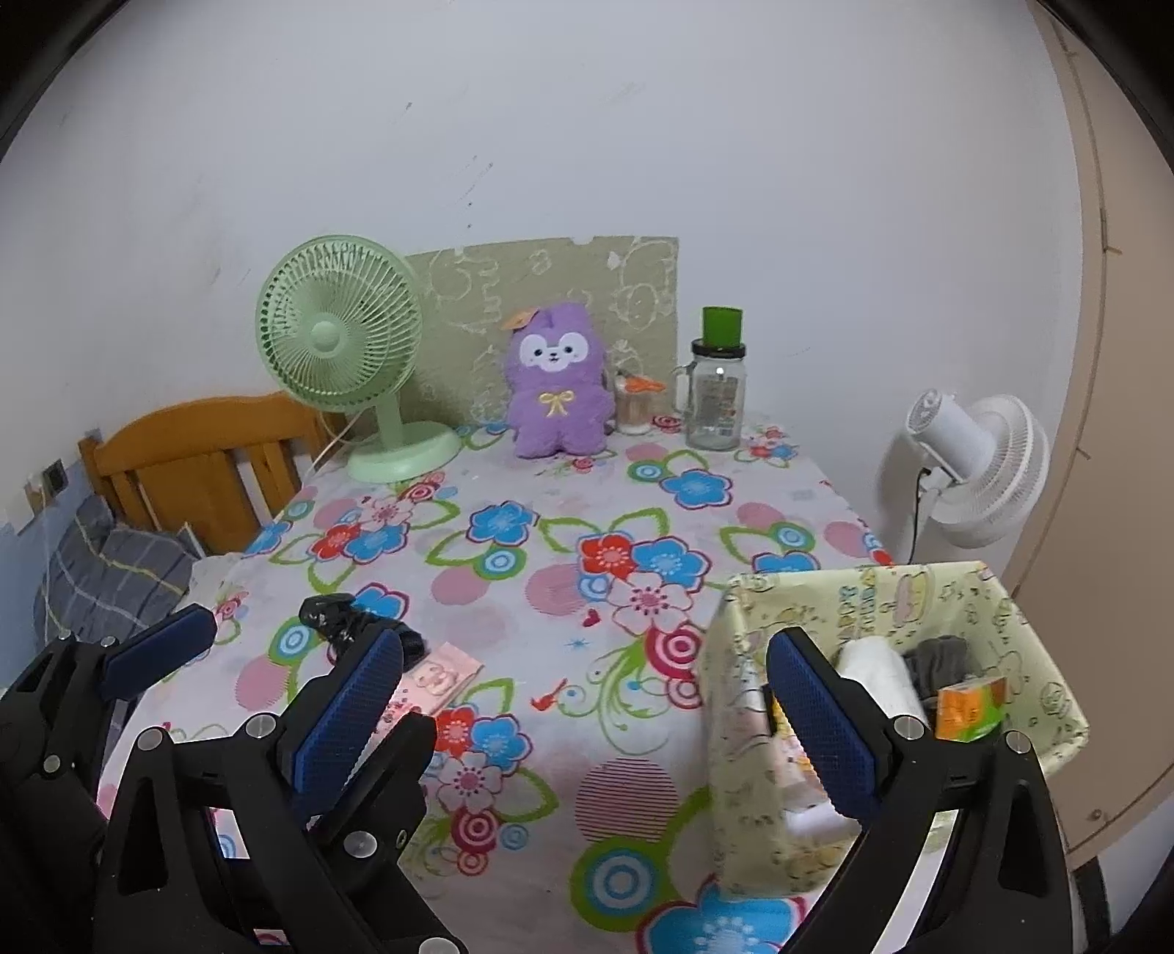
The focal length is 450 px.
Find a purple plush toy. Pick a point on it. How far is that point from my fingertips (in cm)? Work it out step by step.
Where the fingertips would meet: at (586, 627), depth ≈ 12.9 cm
Purple plush toy: at (560, 386), depth ≈ 56.0 cm
Forward = object depth - fingertip depth = 56.0 - 12.9 = 43.1 cm
Right of the fingertips ≈ -3.0 cm
Down from the fingertips ≈ -18.4 cm
Total distance = √(forward² + right² + down²) = √(43.1² + (-3.0)² + (-18.4)²) = 47.0 cm
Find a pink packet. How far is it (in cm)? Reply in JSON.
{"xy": [437, 679], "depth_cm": 28.2}
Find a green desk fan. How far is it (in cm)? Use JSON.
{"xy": [345, 353], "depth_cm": 42.6}
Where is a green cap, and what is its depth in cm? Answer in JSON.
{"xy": [723, 326], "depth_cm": 50.6}
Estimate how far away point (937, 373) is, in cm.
64.7
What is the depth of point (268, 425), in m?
0.657
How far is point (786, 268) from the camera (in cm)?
58.1
